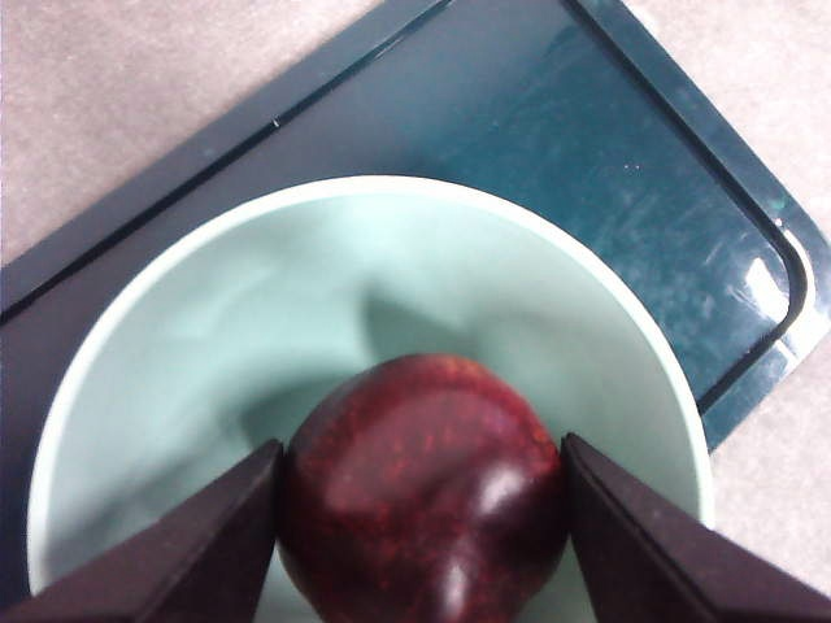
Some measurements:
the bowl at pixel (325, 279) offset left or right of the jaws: Left 1.0 inches
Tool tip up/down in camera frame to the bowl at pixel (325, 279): Up
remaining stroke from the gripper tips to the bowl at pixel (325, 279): 1.2 inches
